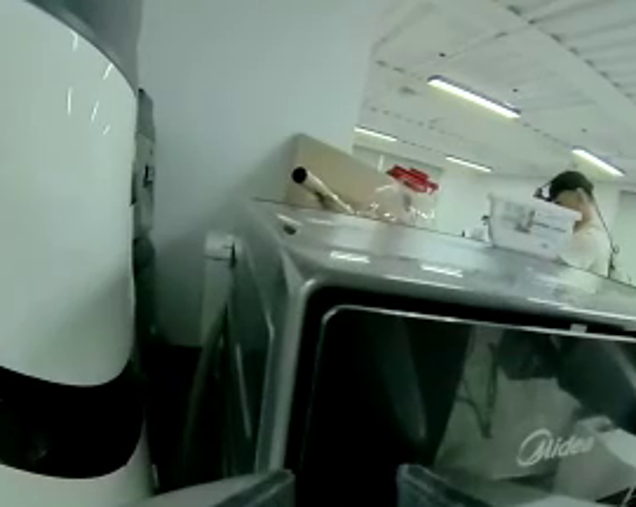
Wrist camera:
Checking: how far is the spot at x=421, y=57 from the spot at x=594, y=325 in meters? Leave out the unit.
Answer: 4.01
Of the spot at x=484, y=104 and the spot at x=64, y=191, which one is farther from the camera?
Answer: spot at x=484, y=104
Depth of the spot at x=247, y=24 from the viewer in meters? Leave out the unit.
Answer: 1.31
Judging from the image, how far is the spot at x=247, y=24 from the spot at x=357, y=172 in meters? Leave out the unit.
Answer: 0.74
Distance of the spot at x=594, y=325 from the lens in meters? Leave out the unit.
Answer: 0.12
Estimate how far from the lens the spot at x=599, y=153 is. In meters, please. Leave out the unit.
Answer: 4.21
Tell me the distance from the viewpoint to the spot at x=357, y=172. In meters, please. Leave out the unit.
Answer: 1.44
